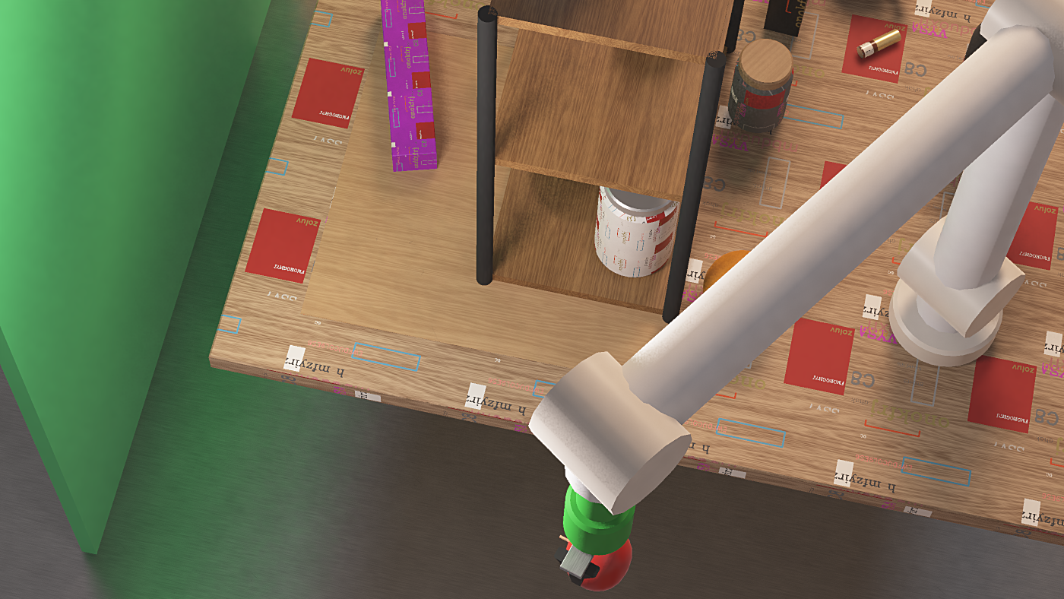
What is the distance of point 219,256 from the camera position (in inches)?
130.65

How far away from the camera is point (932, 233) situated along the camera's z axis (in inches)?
93.57

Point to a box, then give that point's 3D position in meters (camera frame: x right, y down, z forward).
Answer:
(408, 85), at (-0.134, -0.232, 2.565)

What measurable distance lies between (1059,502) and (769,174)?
0.469 meters

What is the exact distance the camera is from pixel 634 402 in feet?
6.019

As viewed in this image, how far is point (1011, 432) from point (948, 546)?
2.429 feet

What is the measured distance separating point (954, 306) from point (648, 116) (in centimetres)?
37.0

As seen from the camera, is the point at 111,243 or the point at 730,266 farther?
the point at 111,243

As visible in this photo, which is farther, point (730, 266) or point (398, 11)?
point (398, 11)

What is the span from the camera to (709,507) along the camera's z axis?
3173 mm

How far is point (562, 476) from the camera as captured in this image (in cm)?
318.7

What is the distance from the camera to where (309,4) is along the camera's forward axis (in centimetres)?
350.3

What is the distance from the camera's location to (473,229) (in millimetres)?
2531

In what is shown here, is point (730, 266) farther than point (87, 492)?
No

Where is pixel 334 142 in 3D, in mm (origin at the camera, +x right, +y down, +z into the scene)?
(-216, -171, 2574)

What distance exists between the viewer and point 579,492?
1912 mm

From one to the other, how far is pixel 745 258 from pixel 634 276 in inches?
23.48

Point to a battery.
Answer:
(878, 43)

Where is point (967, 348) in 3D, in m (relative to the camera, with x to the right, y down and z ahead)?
(0.450, 0.051, 2.446)
